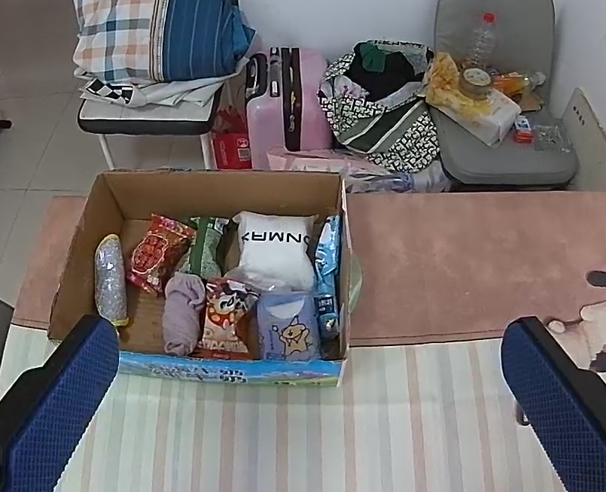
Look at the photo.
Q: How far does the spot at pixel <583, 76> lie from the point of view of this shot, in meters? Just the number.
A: 1.095
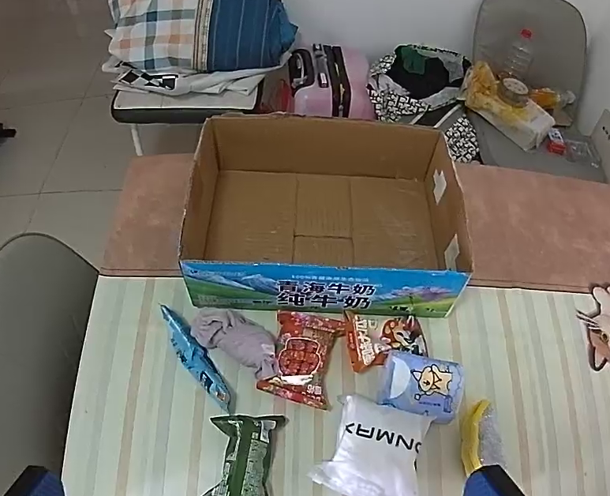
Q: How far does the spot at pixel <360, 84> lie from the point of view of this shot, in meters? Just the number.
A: 1.307
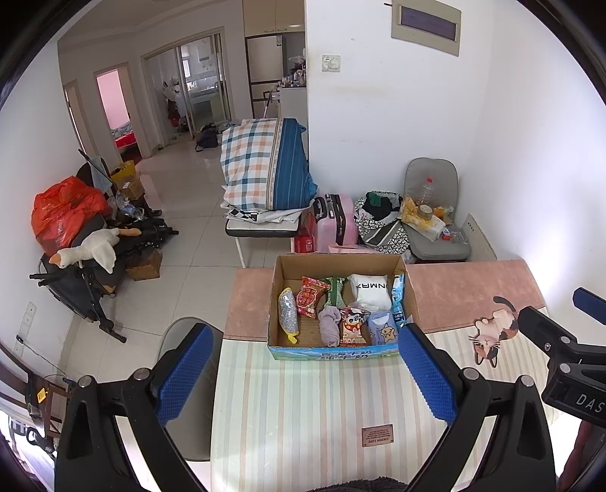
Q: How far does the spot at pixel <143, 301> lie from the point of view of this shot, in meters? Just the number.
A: 1.480
